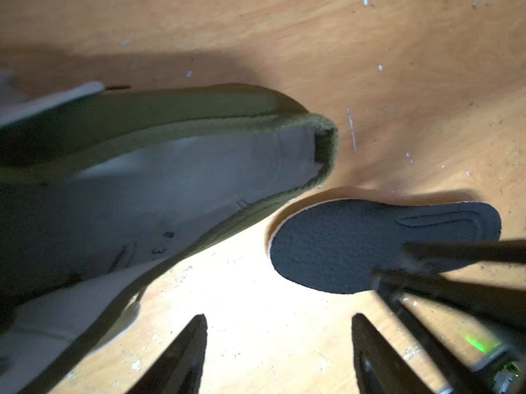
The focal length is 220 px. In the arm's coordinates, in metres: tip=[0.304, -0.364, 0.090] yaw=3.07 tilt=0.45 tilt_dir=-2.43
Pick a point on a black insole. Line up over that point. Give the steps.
Black insole: at (344, 237)
Spot straight below the gripper: (240, 254)
Error right in the image: about 0.085 m
Error up in the image: about 0.006 m
Image right, in the arm's axes = (cos(yaw), sin(yaw)) = (cos(3.07), sin(3.07)) = (-0.997, 0.072)
Image up, in the arm's axes = (-sin(yaw), cos(yaw)) = (-0.072, -0.997)
Move = error right * image right + error up * image up = 0.085 * (-0.997, 0.072) + 0.006 * (-0.072, -0.997) = (-0.085, 0.000) m
New position = tip + move = (0.304, -0.364) + (-0.085, 0.000) = (0.219, -0.364) m
Distance to move = sqrt((-0.085)^2 + 0.000^2) = 0.085 m
Lined up before moving (within 0.02 m)? 0.085 >= 0.02, so no
